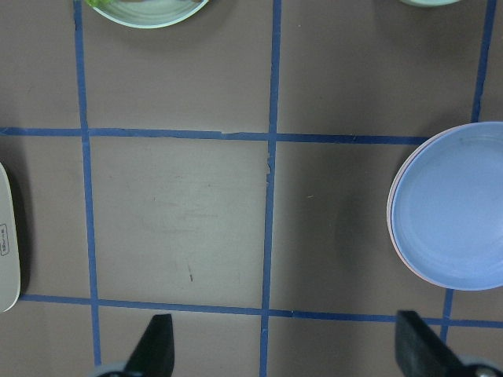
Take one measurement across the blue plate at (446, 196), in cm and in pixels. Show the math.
True size ~ 19.1 cm
Edges: (445, 132), (445, 287)
Apparent size = 287 - 132 = 155 px
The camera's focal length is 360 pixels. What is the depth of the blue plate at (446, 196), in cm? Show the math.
Distance from the camera = focal length * true size / apparent size = 360 * 19.1 / 155 = 44.4 cm
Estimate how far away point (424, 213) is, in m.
0.455
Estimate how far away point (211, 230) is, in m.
0.486
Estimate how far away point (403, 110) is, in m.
0.442
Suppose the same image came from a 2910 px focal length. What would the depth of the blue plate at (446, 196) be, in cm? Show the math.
Distance from the camera = focal length * true size / apparent size = 2910 * 19.1 / 155 = 358.6 cm
